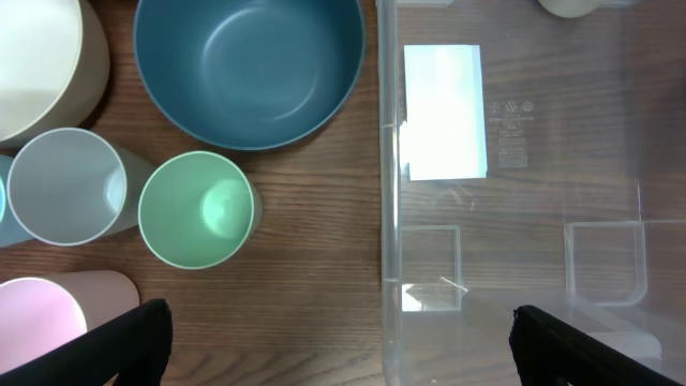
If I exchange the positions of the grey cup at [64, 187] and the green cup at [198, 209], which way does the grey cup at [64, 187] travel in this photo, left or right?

Right

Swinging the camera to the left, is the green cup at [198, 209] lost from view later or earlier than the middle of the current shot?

Later

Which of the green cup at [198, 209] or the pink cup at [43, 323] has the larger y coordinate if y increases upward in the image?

The green cup

